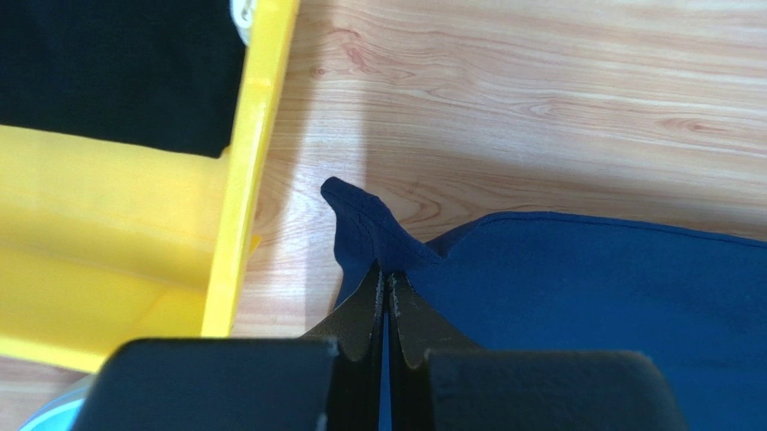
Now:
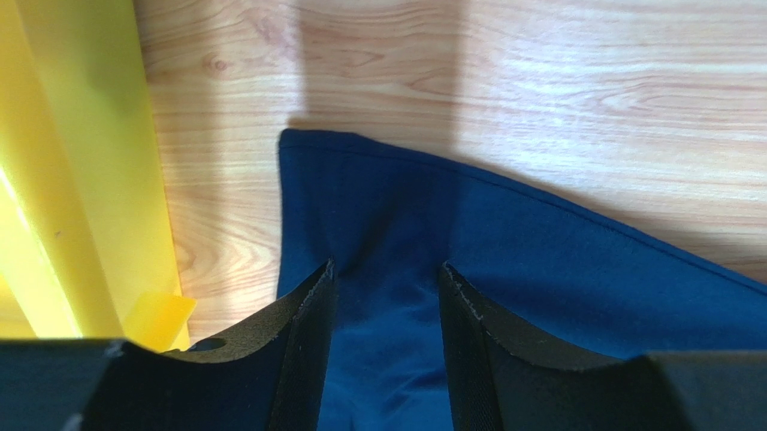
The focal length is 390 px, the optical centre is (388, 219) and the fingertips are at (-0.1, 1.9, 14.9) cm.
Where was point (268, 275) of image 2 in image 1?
[314, 226]
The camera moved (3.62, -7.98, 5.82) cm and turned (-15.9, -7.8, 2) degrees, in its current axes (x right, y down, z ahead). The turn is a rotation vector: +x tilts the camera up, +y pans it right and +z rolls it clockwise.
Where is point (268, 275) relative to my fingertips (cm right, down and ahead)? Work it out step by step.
Match in image 1: (314, 226)
Lens distortion: small
With the camera's turn undone = (314, 226) rotated by (15.9, 7.8, -2) degrees = (365, 118)
Parallax in y = 118 - 275 = -157 px
Pixels from centre = 118 - 219 = -101 px
Depth = (focal length * move down - pixels from centre * move ahead) / parallax = (390 * (-7.98) - (-101) * 5.82) / (-157) = (-3112.2 - (-587.82)) / (-157) = -2524.38 / (-157) = 16.1 cm
Right of the camera = (x - centre x) * depth / focal length = (268 - 388) * 16.1 / 390 = -5.0 cm
Down from the camera = (y - centre y) * depth / focal length = (275 - 219) * 16.1 / 390 = 2.3 cm
Offset = (right, down, depth) - fingertips = (-5.0, 2.3, 16.1) - (-0.1, 1.9, 14.9) = (-4.9, 0.4, 1.2) cm
Between the fingers? maybe
